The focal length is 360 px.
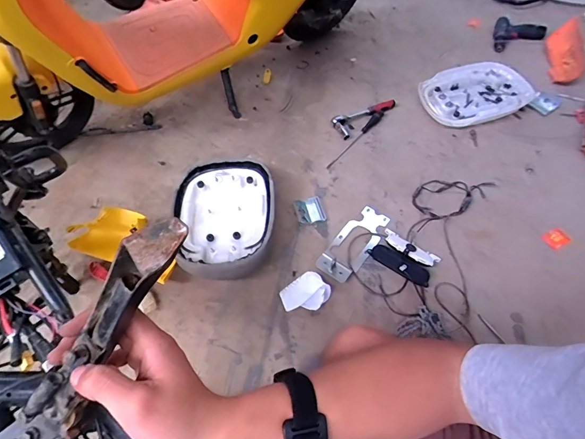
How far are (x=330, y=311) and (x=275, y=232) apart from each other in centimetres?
26.4

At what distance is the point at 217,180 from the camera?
1.049m

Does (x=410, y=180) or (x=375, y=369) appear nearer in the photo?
(x=375, y=369)

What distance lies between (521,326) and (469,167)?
0.524 m

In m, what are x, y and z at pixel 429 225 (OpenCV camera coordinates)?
(0.372, 0.017, 0.989)

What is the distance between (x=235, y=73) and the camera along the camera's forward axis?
4.844ft

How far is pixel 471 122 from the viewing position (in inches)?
51.30

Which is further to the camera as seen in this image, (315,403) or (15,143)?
(15,143)

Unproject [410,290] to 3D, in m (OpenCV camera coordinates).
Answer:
(0.297, 0.178, 0.917)

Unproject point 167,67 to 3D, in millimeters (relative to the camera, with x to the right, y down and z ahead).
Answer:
(-397, -481, 1155)

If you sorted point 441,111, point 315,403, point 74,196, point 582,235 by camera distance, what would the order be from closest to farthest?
point 315,403 → point 582,235 → point 74,196 → point 441,111

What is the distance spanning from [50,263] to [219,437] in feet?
2.565

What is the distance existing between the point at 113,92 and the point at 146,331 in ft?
2.963

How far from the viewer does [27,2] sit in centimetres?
69.1

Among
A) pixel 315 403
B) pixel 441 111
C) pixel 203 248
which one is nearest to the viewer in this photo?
pixel 315 403

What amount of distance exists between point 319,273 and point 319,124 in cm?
60.8

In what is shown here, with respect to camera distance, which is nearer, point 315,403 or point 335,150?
point 315,403

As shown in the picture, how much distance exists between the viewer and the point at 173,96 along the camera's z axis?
1.396 meters

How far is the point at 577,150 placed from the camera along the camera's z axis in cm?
120.1

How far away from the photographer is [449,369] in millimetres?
320

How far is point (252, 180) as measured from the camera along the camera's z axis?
1.044 metres

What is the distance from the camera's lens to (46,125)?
105.0 cm

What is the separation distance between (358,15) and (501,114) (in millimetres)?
854
